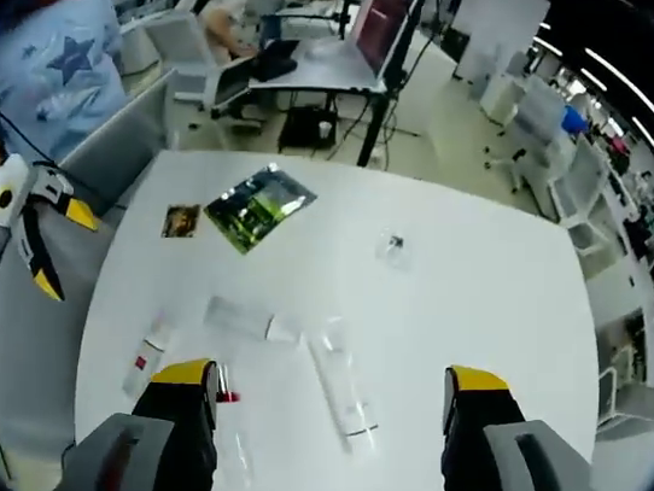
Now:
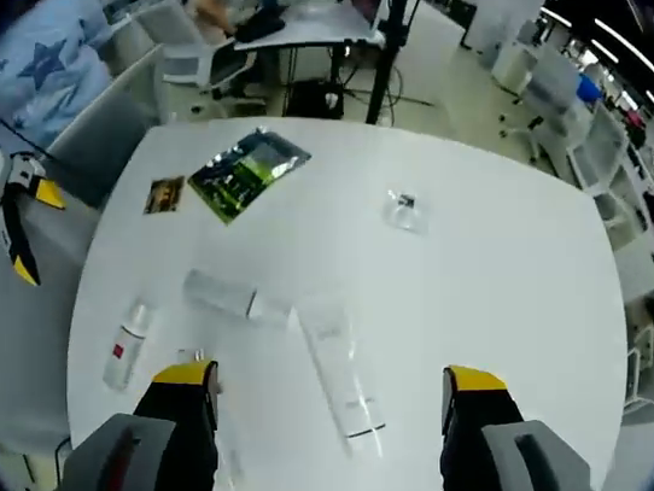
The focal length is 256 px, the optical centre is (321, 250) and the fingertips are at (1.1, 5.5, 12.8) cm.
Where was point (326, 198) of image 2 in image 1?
[329, 236]
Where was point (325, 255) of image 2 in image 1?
[328, 286]
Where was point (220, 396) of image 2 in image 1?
[236, 403]
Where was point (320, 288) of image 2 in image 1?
[324, 313]
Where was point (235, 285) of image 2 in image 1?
[254, 310]
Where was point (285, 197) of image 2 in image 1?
[294, 233]
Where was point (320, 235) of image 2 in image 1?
[324, 269]
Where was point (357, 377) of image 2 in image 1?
[353, 385]
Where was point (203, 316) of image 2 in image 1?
[224, 335]
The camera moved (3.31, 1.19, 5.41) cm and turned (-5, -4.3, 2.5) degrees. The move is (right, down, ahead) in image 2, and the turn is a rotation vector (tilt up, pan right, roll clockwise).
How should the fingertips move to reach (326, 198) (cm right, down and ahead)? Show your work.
Match in image 1: (329, 236)
Lens distortion: small
Corrected for the turn = (329, 236) rotated by (5, 4.3, -2.5) degrees = (347, 213)
Shift in x = 347 − 326 = 21 px
Pixels from centre = 347 − 321 = 26 px
Depth = (focal length × move right − pixels from centre × move ahead) / shift = (256 × 3.31 − 26 × 5.41) / 21 = (847.36 − 140.66) / 21 = 706.7 / 21 = 33.7 cm
Right of the camera ≈ 0.7 cm
Down from the camera ≈ -7.0 cm
Offset = (right, down, depth) − fingertips = (0.7, -7.0, 33.7) − (1.1, 5.5, 12.8) = (-0.4, -12.5, 20.9) cm
Between the fingers? no
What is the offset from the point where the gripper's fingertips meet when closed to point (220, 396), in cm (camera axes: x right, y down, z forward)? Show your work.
Match in image 1: (236, 403)
Lens distortion: too large to triangulate
Estimated depth ≈ 22.2 cm
Right of the camera ≈ -10.6 cm
Down from the camera ≈ 15.3 cm
Offset = (right, down, depth) − fingertips = (-10.6, 15.3, 22.2) − (1.1, 5.5, 12.8) = (-11.7, 9.8, 9.4) cm
Between the fingers? no
